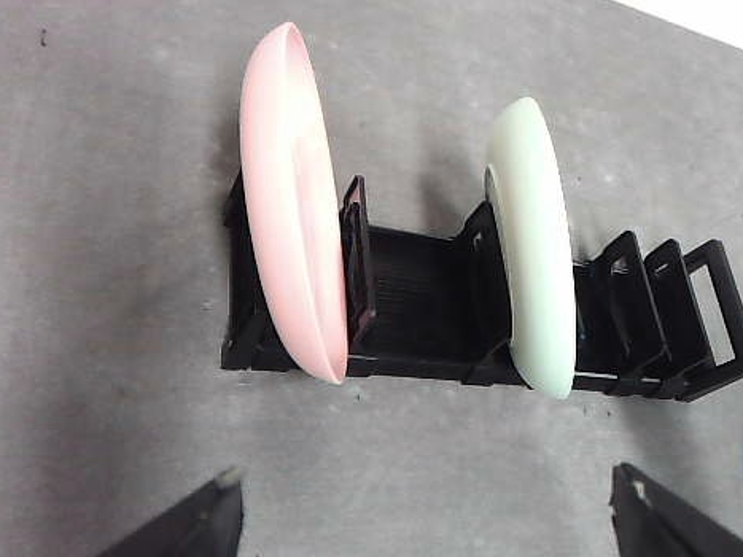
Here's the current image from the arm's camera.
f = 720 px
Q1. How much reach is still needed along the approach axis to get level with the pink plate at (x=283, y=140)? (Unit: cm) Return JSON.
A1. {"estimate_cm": 22}

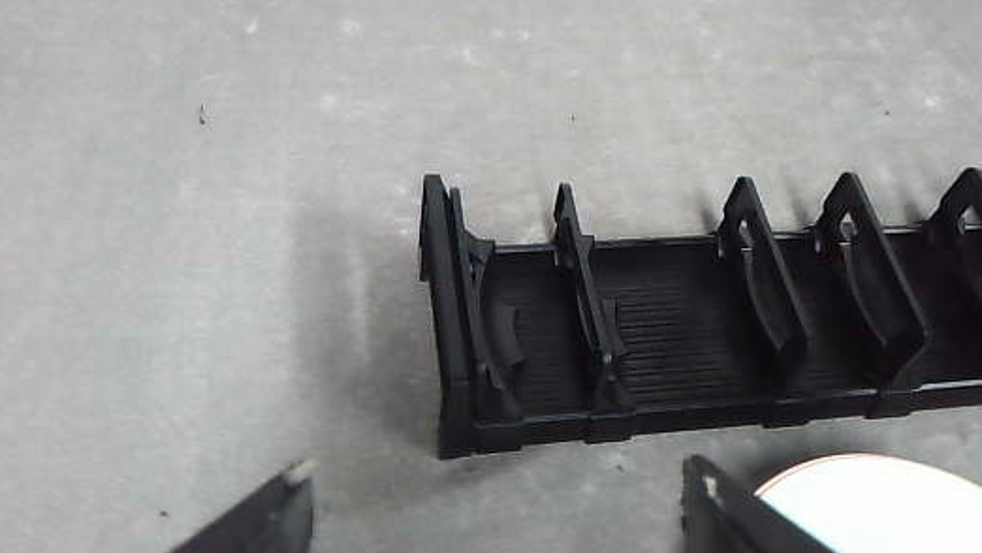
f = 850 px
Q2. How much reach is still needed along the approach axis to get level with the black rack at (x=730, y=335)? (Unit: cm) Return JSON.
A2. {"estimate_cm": 33}

